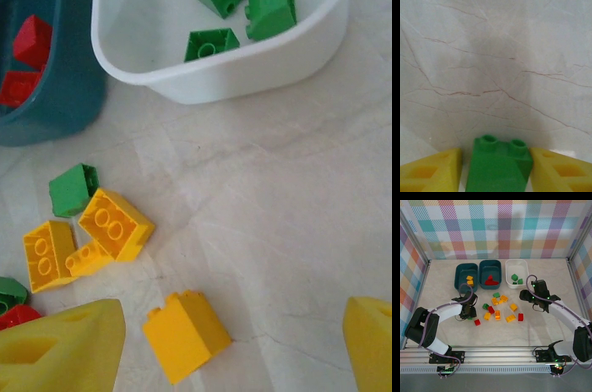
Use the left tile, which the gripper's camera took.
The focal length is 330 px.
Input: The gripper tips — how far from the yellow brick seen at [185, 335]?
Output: 11.0 centimetres
